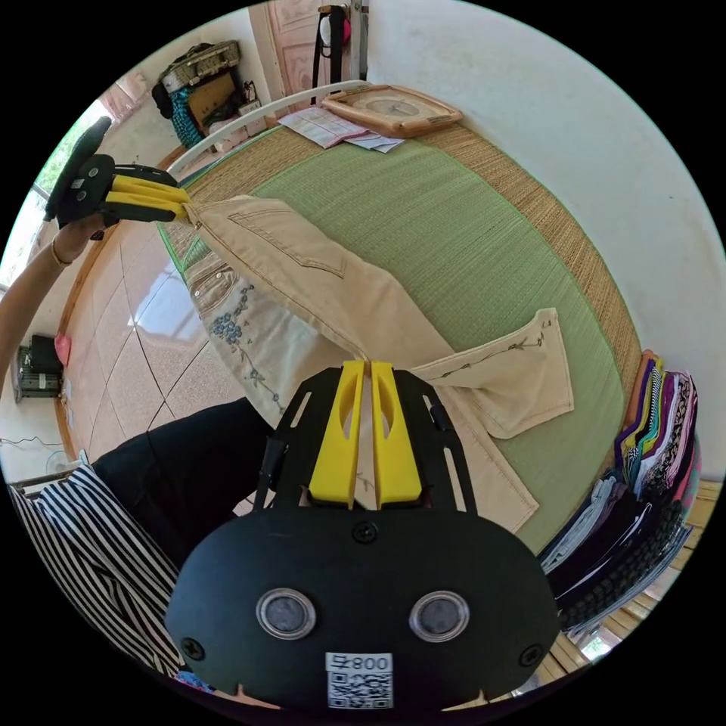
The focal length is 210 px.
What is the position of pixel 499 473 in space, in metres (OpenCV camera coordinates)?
(0.218, 0.173, 0.283)

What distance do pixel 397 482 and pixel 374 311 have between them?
0.250m

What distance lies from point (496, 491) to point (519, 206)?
604 millimetres

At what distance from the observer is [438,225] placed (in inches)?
12.16

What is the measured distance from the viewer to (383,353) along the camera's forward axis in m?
0.284

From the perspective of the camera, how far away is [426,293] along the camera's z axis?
0.978ft

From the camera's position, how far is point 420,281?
299 millimetres

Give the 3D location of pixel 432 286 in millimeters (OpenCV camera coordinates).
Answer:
(100, -125, 299)

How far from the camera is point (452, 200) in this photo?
1.041ft

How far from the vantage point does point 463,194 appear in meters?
0.321

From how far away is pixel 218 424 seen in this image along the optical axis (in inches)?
11.09

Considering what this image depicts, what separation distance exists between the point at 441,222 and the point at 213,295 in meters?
0.405

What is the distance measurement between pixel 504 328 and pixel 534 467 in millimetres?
259

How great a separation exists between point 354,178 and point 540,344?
0.458 meters

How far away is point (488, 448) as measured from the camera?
0.934 feet

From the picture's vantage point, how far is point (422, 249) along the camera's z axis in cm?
30.3

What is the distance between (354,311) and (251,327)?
149 mm

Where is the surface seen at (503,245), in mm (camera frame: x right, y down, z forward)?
(260, -236, 314)
